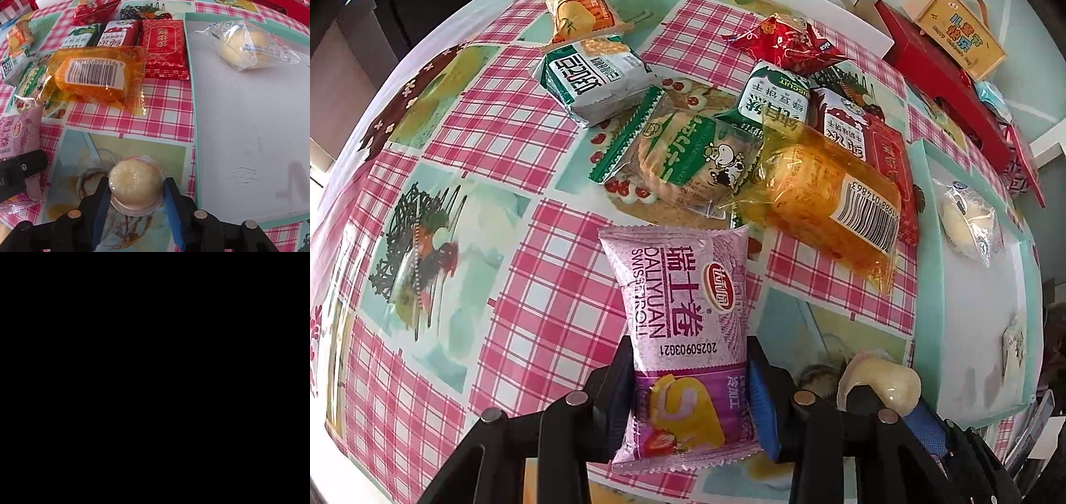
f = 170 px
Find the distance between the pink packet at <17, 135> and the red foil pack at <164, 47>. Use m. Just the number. 0.175
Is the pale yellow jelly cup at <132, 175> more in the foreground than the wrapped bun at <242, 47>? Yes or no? yes
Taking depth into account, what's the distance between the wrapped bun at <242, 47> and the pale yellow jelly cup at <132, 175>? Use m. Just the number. 0.146
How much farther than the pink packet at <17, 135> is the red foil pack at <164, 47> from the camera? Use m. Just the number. 0.063
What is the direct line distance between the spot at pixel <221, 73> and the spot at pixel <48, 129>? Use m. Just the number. 0.193
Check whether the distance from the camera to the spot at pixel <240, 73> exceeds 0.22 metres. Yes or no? no
